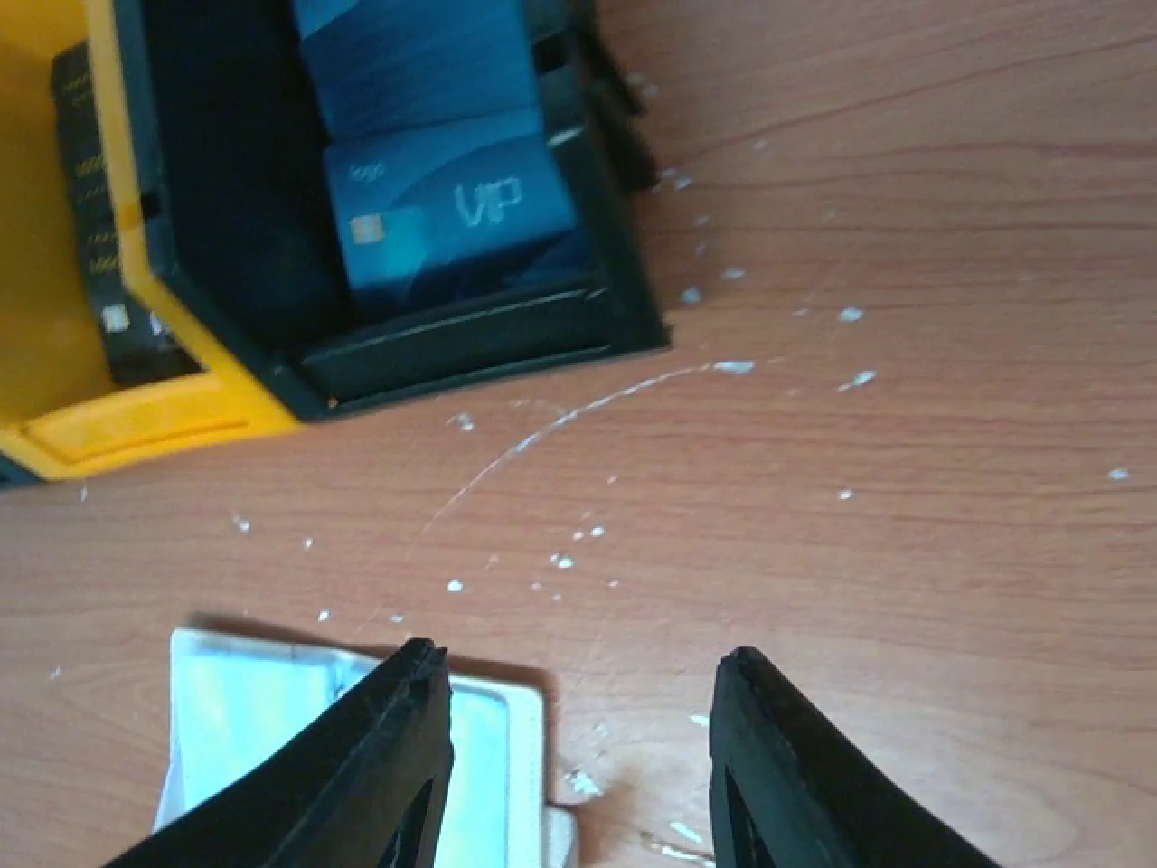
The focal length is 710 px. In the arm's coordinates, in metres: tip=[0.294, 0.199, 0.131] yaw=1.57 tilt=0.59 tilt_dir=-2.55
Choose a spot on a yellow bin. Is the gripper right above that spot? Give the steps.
Yellow bin: at (69, 424)
Spot straight below the gripper: (734, 540)
Offset right in the picture ≈ -0.216 m
Offset up in the picture ≈ 0.035 m
Picture right, in the arm's axes = (cos(yaw), sin(yaw)) = (cos(1.57), sin(1.57)) = (0.001, 1.000)
Picture up, in the arm's axes = (-sin(yaw), cos(yaw)) = (-1.000, 0.001)
Move = offset right × picture right + offset up × picture up = -0.216 × (0.001, 1.000) + 0.035 × (-1.000, 0.001) = (-0.035, -0.216) m
Target = tip + move = (0.294, 0.199) + (-0.035, -0.216) = (0.259, -0.017) m
Distance to move = √((-0.035)² + (-0.216)²) = 0.219 m
Lined up (within 0.02 m)? 0.219 ≥ 0.02, so no
